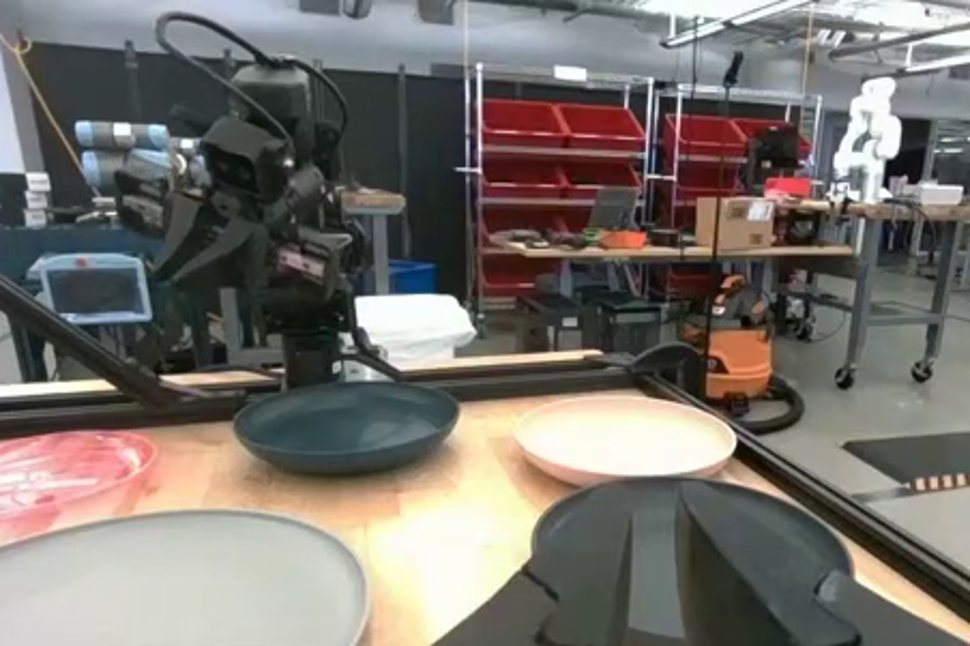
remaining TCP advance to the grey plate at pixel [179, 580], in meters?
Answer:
0.240 meters
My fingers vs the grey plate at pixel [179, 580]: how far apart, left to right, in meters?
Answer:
0.244 meters left
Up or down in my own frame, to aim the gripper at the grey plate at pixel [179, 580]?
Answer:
down
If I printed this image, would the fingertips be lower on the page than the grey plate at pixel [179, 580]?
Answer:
no
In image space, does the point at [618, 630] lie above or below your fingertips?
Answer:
below
